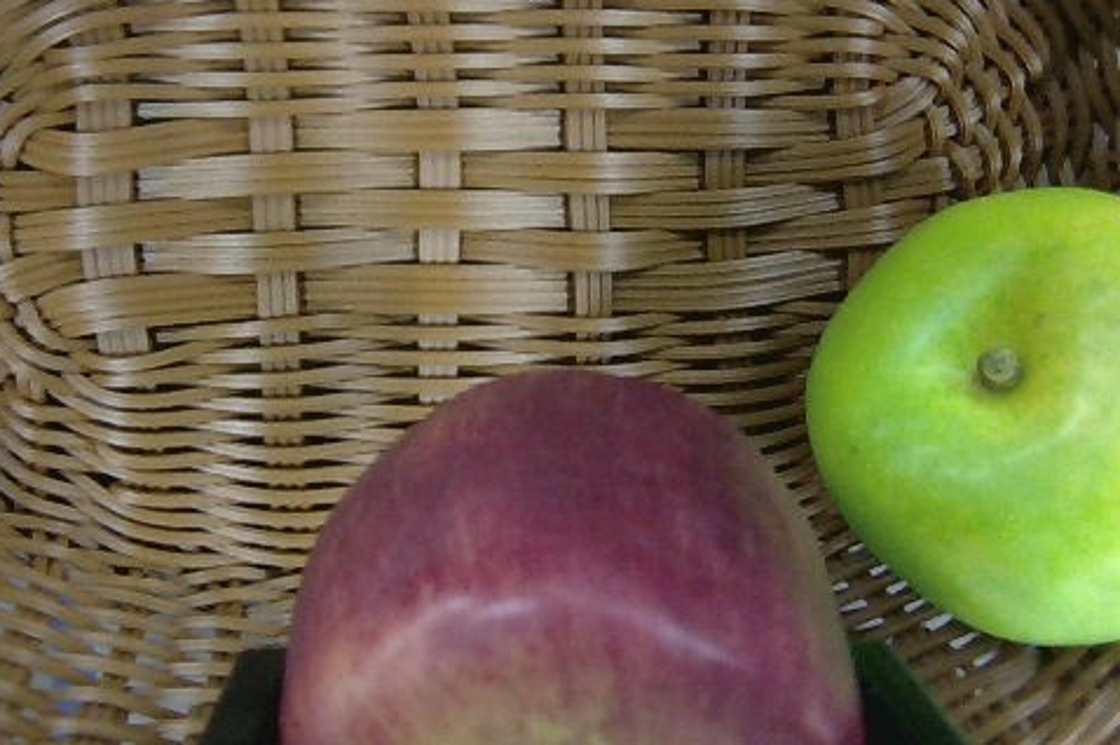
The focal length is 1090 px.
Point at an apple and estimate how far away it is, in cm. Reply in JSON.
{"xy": [1018, 376], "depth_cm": 19.0}
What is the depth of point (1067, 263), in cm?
19.1
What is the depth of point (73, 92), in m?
0.219
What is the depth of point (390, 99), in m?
0.228
